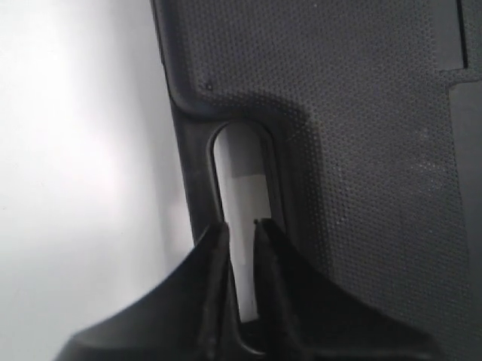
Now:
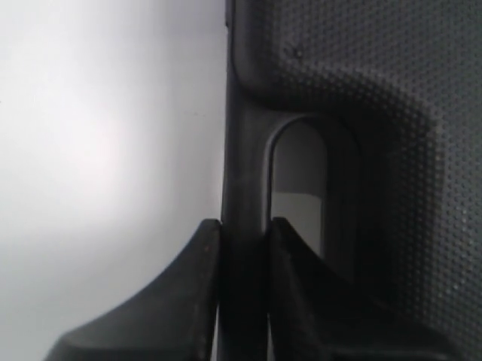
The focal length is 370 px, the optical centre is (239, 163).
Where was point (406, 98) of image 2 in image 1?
moved
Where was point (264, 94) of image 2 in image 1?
moved
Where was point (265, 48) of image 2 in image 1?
moved
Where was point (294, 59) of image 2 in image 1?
moved
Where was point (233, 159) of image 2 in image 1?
moved
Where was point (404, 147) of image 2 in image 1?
moved
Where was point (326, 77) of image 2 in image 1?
moved
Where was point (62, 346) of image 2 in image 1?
on the gripper
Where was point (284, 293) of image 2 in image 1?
on the gripper
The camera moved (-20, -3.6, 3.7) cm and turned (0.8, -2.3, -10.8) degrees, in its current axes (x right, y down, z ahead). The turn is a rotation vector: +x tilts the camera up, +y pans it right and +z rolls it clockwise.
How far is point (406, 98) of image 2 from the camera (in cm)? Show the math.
Same point in image 1: it moved, so can't triangulate
Depth ≈ 8.8 cm
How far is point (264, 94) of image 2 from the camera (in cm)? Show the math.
Same point in image 1: it moved, so can't triangulate
Depth ≈ 9.3 cm
